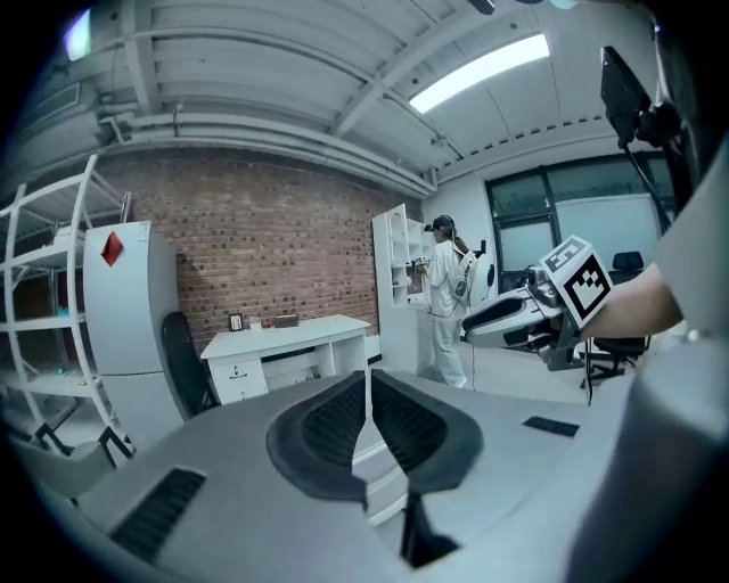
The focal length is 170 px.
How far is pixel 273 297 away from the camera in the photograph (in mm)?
1473

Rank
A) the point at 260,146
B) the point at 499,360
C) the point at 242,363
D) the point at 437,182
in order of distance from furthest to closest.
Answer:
the point at 437,182 > the point at 499,360 > the point at 260,146 > the point at 242,363

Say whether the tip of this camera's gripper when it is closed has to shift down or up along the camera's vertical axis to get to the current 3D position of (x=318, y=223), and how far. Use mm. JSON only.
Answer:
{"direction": "up", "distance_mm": 748}

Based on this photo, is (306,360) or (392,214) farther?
(392,214)

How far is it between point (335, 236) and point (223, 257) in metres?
1.127

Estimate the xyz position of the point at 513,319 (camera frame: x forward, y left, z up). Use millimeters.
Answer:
(160, -167, -35)

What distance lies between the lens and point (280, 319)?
1355 millimetres

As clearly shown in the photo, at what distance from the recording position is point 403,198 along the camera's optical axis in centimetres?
253.9

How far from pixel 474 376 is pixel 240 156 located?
10.427ft

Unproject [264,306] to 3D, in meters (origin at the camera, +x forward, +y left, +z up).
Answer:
(1.423, 0.922, -0.162)

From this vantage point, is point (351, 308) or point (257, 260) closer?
point (257, 260)

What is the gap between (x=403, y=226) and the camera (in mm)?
1763

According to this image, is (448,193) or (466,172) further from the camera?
(448,193)

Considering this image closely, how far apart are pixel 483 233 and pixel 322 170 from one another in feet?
7.545

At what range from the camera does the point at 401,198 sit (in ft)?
8.237

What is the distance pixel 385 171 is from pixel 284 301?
6.394 feet

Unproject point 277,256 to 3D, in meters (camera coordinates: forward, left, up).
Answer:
(1.486, 0.831, 0.302)

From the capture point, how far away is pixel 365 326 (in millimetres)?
1349

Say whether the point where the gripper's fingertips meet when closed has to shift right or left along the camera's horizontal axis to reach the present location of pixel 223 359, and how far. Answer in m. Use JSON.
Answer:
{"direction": "left", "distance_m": 0.858}

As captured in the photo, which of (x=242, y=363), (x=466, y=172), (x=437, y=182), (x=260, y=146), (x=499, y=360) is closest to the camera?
(x=242, y=363)

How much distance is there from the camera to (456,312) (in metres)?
1.314

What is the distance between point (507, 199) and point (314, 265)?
9.453 ft

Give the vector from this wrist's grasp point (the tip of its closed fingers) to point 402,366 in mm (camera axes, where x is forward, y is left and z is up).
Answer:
(1747, -409, -836)

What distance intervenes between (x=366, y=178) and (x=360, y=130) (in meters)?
0.629

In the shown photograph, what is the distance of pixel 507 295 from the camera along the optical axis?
21.3 centimetres

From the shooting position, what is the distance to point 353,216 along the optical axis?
1982 mm

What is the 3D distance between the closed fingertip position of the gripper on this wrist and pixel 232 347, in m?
1.195
